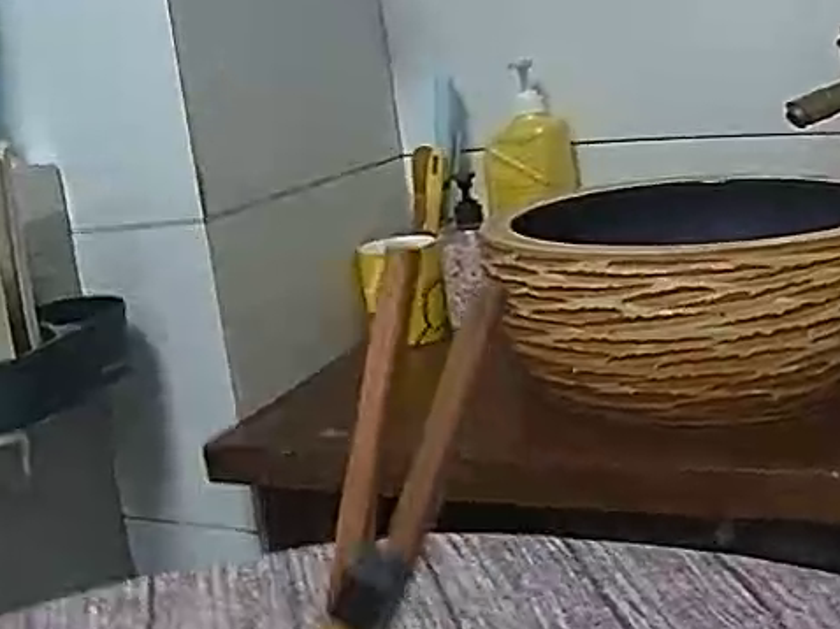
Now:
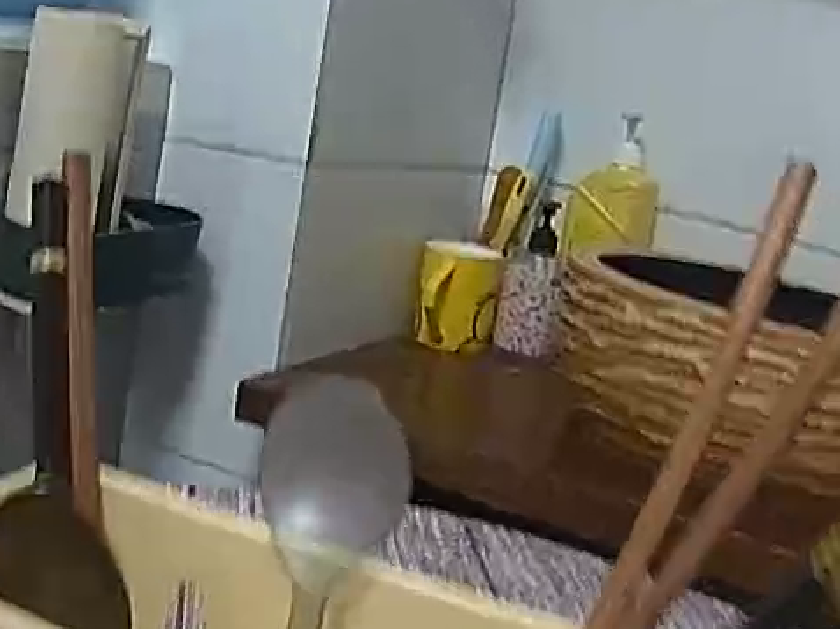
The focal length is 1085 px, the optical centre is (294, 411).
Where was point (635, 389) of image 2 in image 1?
[572, 347]
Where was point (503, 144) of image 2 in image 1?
[409, 127]
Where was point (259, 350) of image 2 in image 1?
[216, 408]
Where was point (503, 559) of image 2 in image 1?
[458, 570]
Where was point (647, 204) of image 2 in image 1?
[561, 145]
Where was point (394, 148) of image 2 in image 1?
[294, 171]
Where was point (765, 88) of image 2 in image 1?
out of view
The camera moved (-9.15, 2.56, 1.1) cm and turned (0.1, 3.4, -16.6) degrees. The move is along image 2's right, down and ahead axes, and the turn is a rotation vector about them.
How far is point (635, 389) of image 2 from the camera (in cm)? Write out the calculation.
Same point in image 1: (572, 347)
Lens distortion: too large to triangulate
Estimated depth: about 79.0 cm
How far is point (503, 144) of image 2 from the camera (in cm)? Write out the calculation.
Same point in image 1: (409, 127)
Lens distortion: too large to triangulate
Estimated depth: about 122.1 cm
